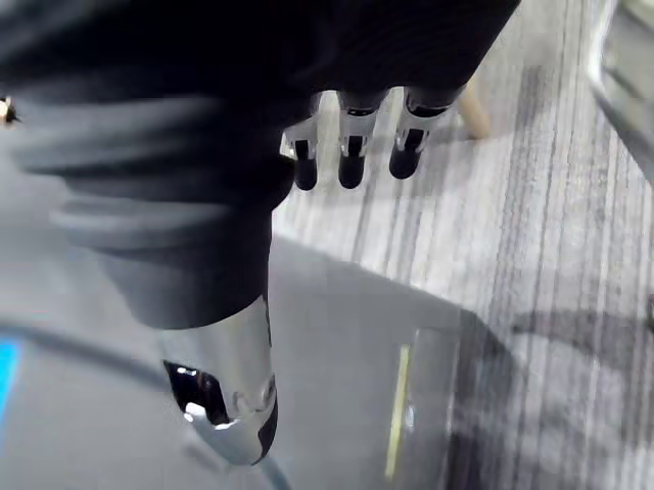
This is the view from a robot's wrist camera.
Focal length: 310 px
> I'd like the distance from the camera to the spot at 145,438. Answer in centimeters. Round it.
14
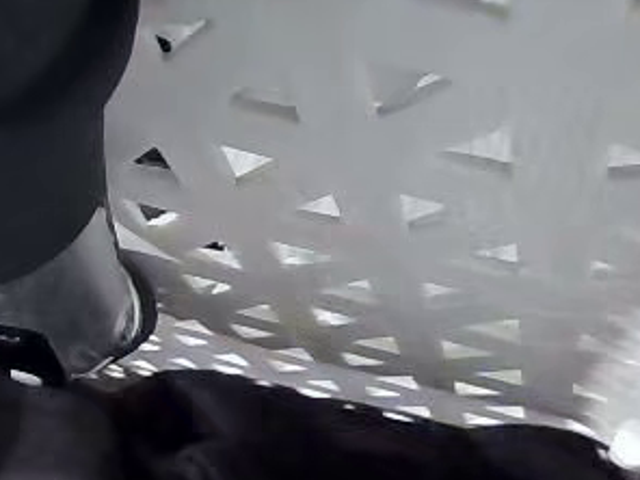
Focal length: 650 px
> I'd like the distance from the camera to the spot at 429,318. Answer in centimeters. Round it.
13
